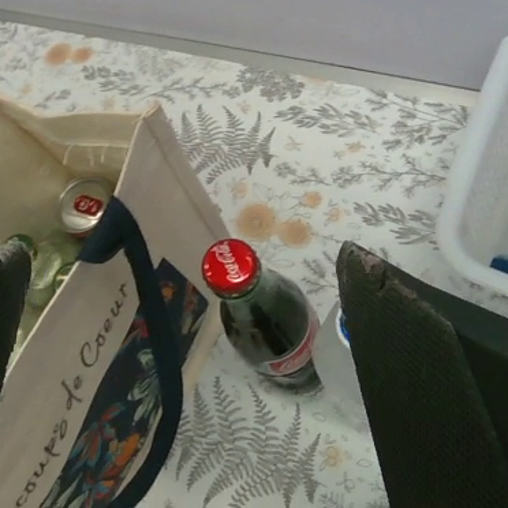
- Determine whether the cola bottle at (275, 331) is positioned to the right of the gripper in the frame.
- Yes
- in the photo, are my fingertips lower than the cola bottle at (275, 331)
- No
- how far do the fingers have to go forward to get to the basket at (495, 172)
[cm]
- Approx. 18.7 centimetres
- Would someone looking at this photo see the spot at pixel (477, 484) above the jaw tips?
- No
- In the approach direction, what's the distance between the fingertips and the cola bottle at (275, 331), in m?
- Approx. 0.050 metres
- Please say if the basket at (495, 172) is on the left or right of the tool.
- Right
